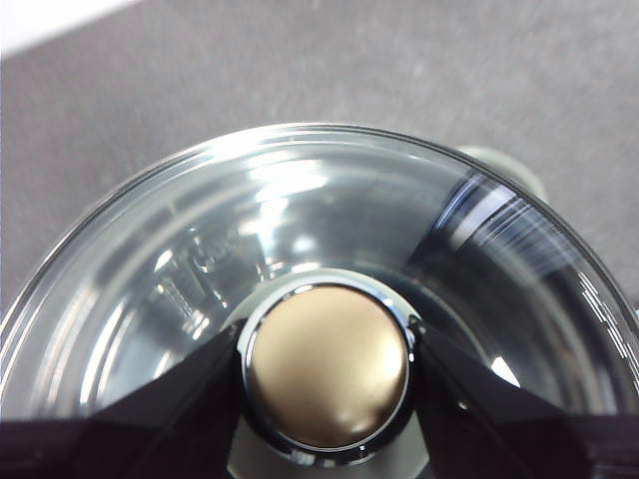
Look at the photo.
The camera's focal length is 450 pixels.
Point (2, 207) vs the knob at (327, 365): how much deeper into the scene is the first? [cm] Tell me briefly.

Just about 27.7 cm.

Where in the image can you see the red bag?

There isn't a red bag in this view.

Which sits in front relative to the camera, point (526, 432) or point (89, 303)? Tell me briefly.

The nearer one is point (526, 432).

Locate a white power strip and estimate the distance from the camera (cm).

The camera can't see the white power strip from here.

i need the depth for point (124, 354)
[cm] Tell me briefly.

About 16.2 cm from the camera.

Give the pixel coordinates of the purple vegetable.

I don't see a purple vegetable.

